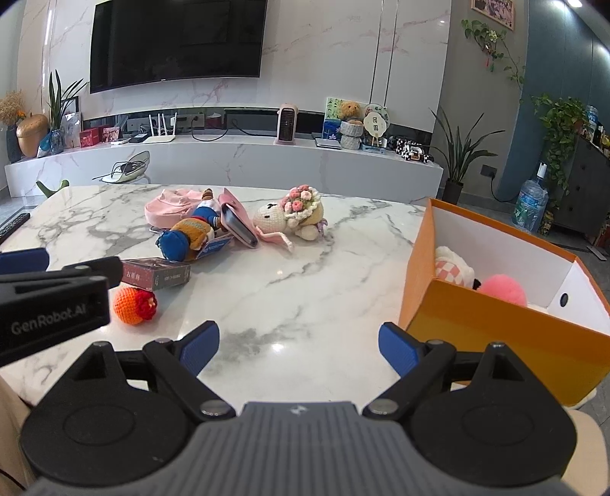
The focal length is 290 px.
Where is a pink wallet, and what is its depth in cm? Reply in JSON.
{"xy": [233, 216], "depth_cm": 40.8}
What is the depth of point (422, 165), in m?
1.609
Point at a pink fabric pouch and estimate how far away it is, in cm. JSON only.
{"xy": [172, 205], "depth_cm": 45.6}
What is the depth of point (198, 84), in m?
1.515
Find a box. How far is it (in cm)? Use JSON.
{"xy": [486, 319], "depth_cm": 21.2}
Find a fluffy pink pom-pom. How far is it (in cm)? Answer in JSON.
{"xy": [500, 286], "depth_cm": 29.7}
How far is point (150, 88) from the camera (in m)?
1.479
